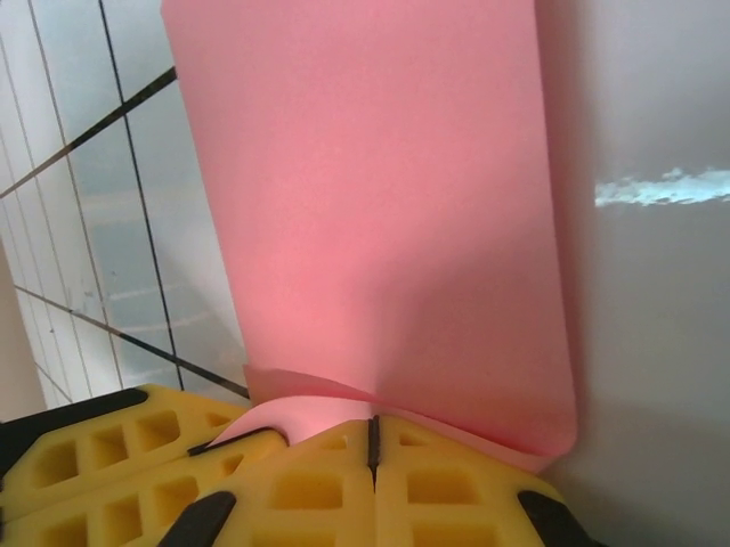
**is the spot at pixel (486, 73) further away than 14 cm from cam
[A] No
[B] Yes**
[A] No

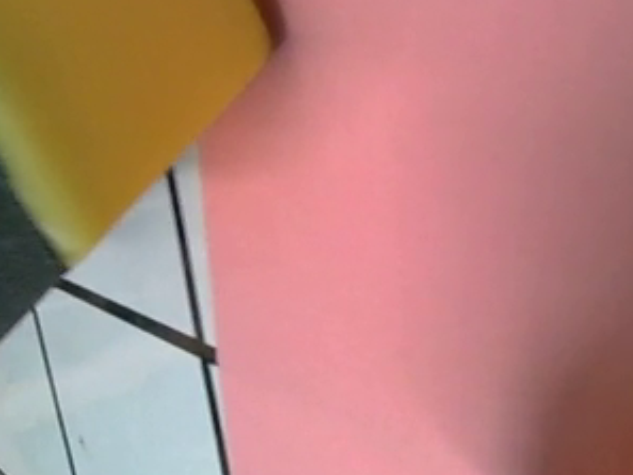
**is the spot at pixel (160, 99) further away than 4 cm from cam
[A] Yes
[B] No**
[A] Yes

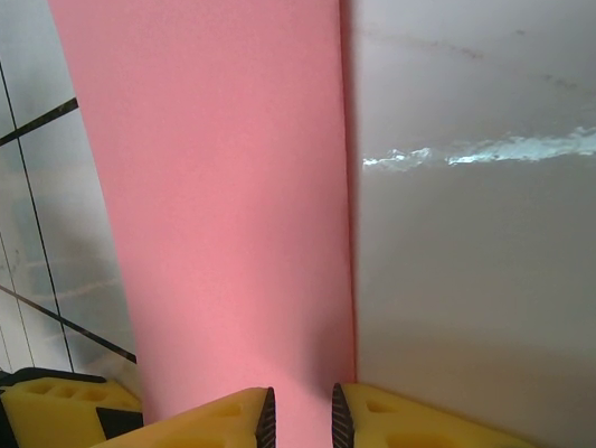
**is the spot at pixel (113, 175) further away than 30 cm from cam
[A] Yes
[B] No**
[B] No

